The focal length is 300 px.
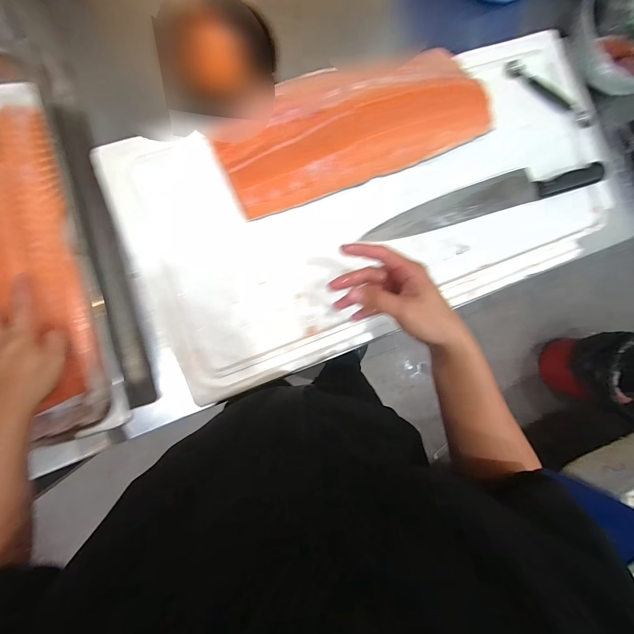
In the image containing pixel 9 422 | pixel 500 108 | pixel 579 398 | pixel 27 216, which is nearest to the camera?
pixel 9 422

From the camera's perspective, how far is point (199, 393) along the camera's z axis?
414 millimetres

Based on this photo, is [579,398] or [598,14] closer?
[598,14]

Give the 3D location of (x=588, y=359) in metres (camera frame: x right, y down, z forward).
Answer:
(1.185, 0.185, 1.298)

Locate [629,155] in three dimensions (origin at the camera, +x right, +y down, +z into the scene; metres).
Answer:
(0.630, -0.327, 0.601)

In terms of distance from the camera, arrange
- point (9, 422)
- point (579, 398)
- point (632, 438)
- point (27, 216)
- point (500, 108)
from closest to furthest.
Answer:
point (9, 422) < point (27, 216) < point (500, 108) < point (632, 438) < point (579, 398)

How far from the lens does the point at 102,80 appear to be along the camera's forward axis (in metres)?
0.550

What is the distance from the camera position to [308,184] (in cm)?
42.3

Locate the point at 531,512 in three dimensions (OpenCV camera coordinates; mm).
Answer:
(189, 172, 262)

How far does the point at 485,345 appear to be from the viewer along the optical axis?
62.81 inches

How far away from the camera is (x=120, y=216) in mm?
412

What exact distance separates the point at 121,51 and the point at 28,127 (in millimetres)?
252

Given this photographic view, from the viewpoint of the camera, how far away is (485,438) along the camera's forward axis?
31.9 centimetres

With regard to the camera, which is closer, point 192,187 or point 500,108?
point 192,187

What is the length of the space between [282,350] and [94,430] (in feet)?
0.868

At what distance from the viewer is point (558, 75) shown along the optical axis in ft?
1.688

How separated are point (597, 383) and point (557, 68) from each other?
1309mm

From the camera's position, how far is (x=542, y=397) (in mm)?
1476

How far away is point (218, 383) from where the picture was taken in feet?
1.384

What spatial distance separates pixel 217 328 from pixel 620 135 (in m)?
0.868

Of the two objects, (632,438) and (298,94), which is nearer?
(298,94)

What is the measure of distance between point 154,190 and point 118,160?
6.1 cm

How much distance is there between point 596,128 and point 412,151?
0.359 meters
